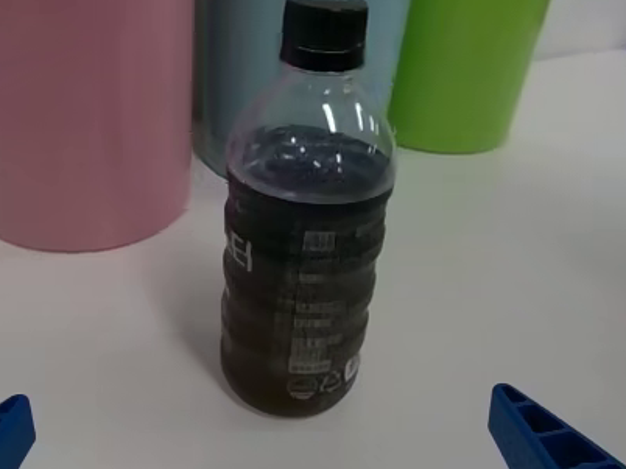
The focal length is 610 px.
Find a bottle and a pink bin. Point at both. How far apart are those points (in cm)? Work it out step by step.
Bottle: pixel (312, 178), depth ≈ 22.3 cm
Pink bin: pixel (63, 11), depth ≈ 30.3 cm
Gap in the image plane ≈ 14.9 cm
Depth gap = 30.3 - 22.3 = 8.0 cm
Straight-line distance = √(gap in the image plane² + depth gap²) = √(14.9² + 8.0²) = 16.9 cm
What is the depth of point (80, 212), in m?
0.368
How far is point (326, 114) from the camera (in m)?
0.223
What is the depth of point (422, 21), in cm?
48.9
